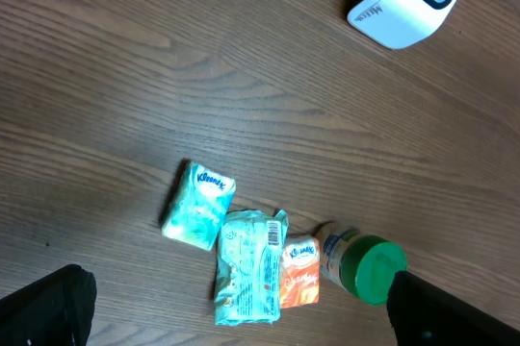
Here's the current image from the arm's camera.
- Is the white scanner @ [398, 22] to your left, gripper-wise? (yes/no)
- no
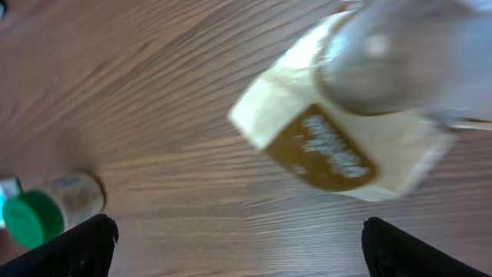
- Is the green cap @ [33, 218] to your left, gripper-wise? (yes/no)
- yes
